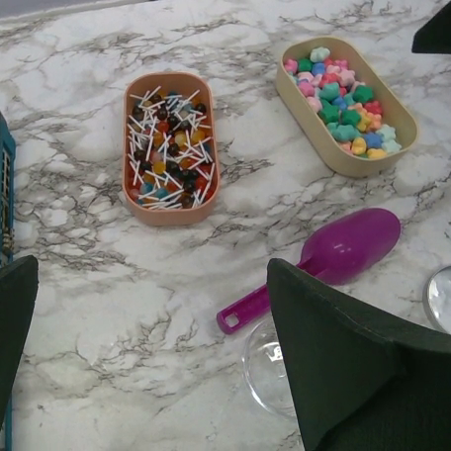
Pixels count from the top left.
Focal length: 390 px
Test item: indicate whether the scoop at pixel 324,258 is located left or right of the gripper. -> right
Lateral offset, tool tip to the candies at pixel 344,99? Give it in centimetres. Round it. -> right by 22 cm
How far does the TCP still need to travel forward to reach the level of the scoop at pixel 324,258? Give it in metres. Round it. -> 0.13 m
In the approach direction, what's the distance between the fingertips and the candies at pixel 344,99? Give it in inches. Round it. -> 13 in
